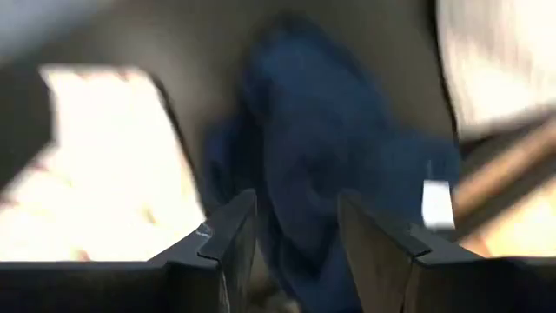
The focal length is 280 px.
Relative to the camera, the navy towel near (314, 142) sits at a depth of twenty-one centimetres.
Measured against the claw, the navy towel near (314, 142) lies right.
